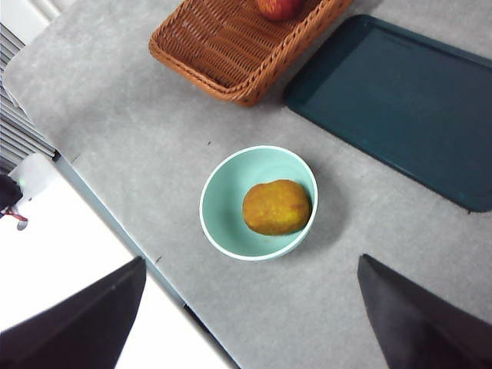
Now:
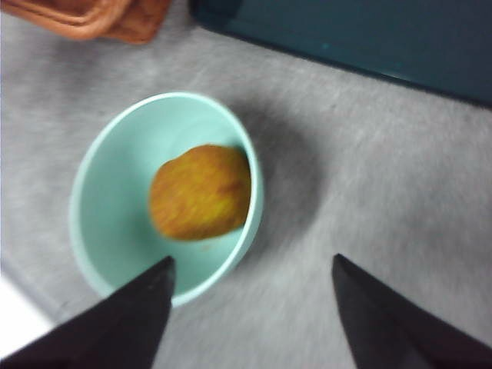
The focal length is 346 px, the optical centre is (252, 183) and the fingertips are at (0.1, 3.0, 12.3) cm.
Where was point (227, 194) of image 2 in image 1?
[294, 209]
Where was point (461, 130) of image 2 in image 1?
[433, 208]
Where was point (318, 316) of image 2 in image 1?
[329, 294]
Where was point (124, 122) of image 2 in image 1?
[240, 155]
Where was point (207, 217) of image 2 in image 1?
[281, 219]
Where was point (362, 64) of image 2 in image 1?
[385, 157]
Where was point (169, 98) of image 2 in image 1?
[272, 149]
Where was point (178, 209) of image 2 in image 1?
[264, 211]
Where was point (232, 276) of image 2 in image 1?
[280, 261]
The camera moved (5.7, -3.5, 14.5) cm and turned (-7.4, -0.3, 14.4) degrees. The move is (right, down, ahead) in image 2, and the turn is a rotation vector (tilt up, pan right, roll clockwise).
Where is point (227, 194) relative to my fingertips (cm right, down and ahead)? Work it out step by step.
Match in image 1: (294, 209)
Lens distortion: small
With the camera's turn undone = (294, 209) rotated by (7.4, 0.3, -14.4) degrees = (295, 153)
Shift in x = 295 − 227 = 68 px
Pixels from centre = 295 − 252 = 43 px
Depth = (focal length × move right − pixels from centre × move ahead) / shift = (346 × 5.7 − 43 × 14.5) / 68 = (1972.2 − 623.5) / 68 = 1348.7 / 68 = 19.8 cm
Right of the camera = (x − centre x) × depth / focal length = (227 − 252) × 19.8 / 346 = -1.4 cm
Down from the camera = (y − centre y) × depth / focal length = (194 − 183) × 19.8 / 346 = 0.6 cm
From the fingertips = (right, down, depth) − fingertips = (-1.4, 0.6, 19.8) − (0.1, 3.0, 12.3) = (-1.5, -2.4, 7.5) cm
Is that point where the fingertips would close? no
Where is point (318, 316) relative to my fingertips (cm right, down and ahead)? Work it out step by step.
Match in image 1: (329, 294)
Lens distortion: small
With the camera's turn undone = (329, 294) rotated by (7.4, 0.3, -14.4) degrees = (348, 225)
Shift in y = 225 − 316 = -91 px
Pixels from centre = 225 − 183 = 42 px
Depth = (focal length × move down − pixels from centre × move ahead) / shift = (346 × (-3.5) − 42 × 14.5) / (-91) = (-1211 − 609) / (-91) = -1820 / (-91) = 20.0 cm
Right of the camera = (x − centre x) × depth / focal length = (318 − 252) × 20.0 / 346 = 3.8 cm
Down from the camera = (y − centre y) × depth / focal length = (316 − 183) × 20.0 / 346 = 7.7 cm
From the fingertips = (right, down, depth) − fingertips = (3.8, 7.7, 20.0) − (0.1, 3.0, 12.3) = (3.7, 4.7, 7.7) cm
Is that point where the fingertips would close? no
